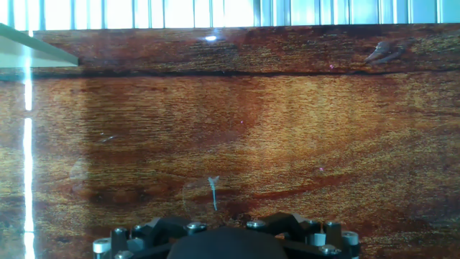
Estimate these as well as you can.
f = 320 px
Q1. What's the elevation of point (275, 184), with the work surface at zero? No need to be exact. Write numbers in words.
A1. Zero millimetres.

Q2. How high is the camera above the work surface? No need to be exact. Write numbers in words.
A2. Four hundred twenty-three millimetres.

